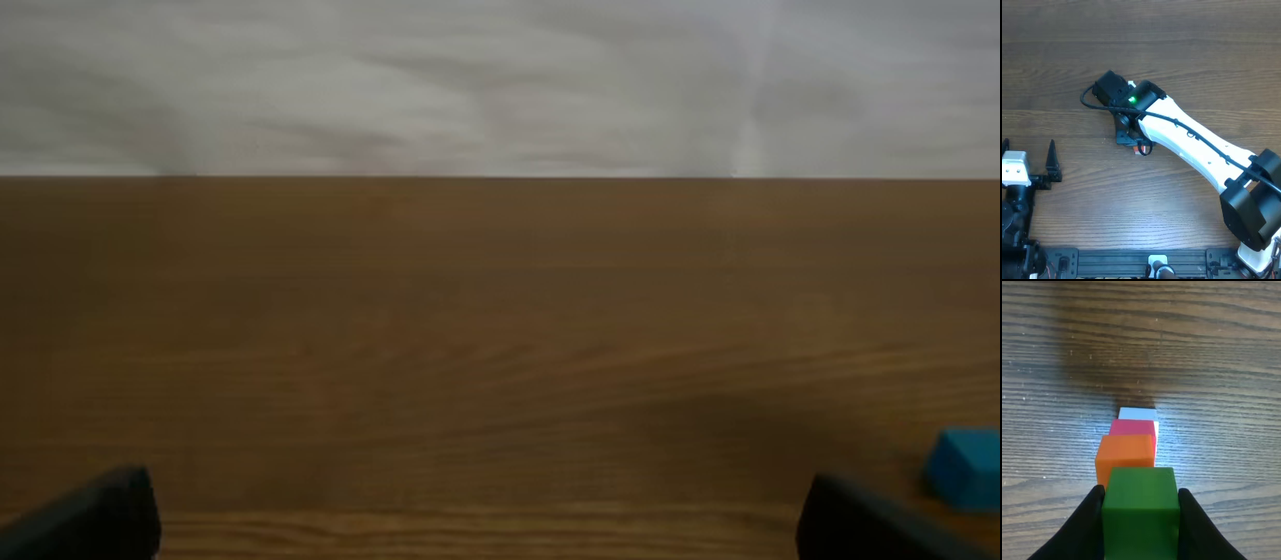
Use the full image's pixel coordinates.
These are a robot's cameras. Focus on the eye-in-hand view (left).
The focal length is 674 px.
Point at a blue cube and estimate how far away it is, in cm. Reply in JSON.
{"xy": [976, 468], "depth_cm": 29.7}
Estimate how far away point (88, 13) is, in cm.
55.8
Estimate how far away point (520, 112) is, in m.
0.610
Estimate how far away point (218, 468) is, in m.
0.328
